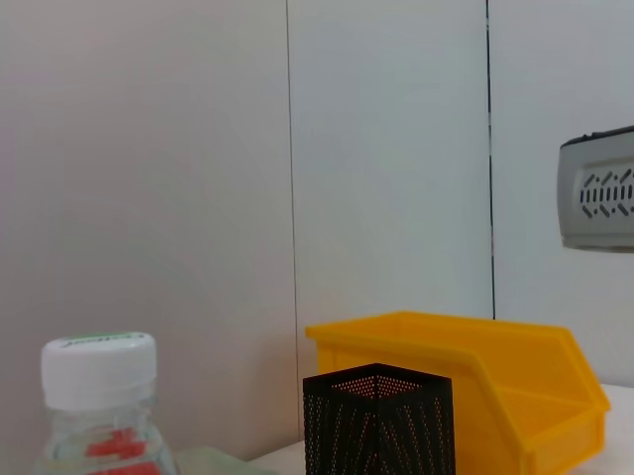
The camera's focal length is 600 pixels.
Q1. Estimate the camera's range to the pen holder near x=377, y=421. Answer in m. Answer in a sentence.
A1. The distance between the lens and the pen holder near x=377, y=421 is 0.351 meters.

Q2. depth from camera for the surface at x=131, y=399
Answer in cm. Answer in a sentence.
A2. The estimated depth of the surface at x=131, y=399 from the camera is 17.7 centimeters.

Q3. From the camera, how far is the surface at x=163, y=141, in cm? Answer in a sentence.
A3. The surface at x=163, y=141 has a depth from the camera of 51.0 centimeters.

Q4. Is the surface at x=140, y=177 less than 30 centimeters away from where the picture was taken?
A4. no

